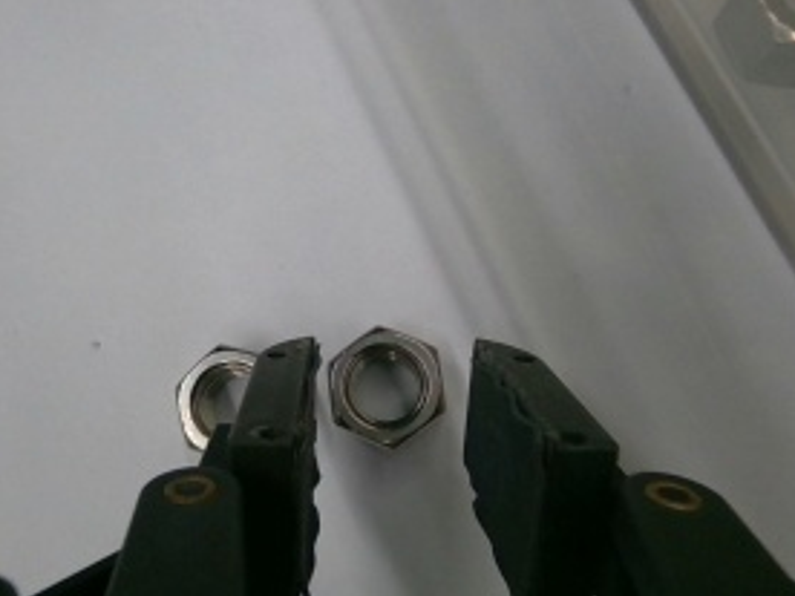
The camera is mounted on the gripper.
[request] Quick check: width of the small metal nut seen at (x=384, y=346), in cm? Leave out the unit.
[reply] 2.1
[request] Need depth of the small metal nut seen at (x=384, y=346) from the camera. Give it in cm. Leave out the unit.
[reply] 12.6
